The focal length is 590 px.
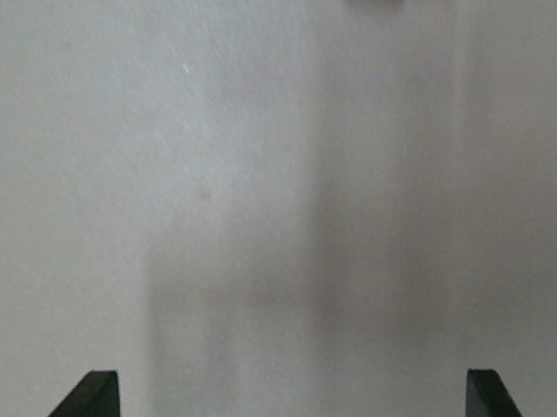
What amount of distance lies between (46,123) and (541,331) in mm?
200

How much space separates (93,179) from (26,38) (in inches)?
2.20

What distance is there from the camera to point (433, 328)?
0.223 m

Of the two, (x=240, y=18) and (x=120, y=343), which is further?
(x=120, y=343)

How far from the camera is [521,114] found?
0.208 meters

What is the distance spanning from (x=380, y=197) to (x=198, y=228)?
2.69 inches

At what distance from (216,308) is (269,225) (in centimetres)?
3.7

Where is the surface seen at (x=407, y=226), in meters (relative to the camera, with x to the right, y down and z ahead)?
(0.048, 0.007, 0.218)

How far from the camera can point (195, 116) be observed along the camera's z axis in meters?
0.216

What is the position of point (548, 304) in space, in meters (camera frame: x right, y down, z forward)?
(0.103, 0.037, 0.219)

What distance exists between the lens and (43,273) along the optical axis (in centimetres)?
22.8

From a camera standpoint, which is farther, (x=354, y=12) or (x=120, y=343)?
(x=120, y=343)

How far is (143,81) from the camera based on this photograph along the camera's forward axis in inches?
8.46

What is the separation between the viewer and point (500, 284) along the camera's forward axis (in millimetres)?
219

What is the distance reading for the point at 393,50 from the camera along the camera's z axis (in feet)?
0.682

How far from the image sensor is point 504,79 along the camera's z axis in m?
0.207

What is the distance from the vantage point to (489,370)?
145 mm

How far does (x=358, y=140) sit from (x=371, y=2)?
0.050 meters

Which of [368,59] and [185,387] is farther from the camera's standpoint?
[185,387]

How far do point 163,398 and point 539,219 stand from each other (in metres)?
0.157

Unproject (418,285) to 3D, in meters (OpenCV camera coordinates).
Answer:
(0.053, 0.029, 0.221)
